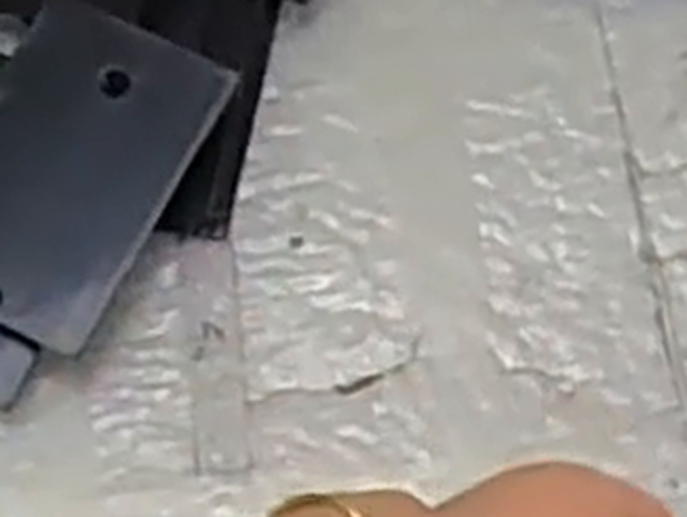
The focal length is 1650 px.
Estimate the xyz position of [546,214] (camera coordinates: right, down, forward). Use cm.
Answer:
(3.5, -0.8, 28.2)

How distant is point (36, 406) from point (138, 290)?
0.084 feet

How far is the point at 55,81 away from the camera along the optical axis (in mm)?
273

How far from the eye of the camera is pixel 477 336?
0.896ft

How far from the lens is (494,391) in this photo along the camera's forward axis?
0.27m

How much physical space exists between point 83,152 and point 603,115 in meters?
0.09

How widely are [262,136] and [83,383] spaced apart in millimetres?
54

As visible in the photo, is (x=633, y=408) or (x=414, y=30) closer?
(x=633, y=408)

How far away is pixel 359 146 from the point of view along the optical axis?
287 millimetres

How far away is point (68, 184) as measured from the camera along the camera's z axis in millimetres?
269

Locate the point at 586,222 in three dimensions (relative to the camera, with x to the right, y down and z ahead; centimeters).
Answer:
(4.1, -0.6, 28.2)

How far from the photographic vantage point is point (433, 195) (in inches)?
11.12

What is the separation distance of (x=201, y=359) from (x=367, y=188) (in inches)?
1.62

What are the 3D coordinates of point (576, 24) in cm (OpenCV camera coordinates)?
(4.2, -4.2, 29.7)

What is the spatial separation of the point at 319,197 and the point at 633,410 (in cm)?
6.4

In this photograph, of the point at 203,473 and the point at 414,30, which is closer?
the point at 203,473

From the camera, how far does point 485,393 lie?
26.9 cm

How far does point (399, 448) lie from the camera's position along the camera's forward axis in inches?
10.49

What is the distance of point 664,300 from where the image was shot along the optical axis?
10.90 inches
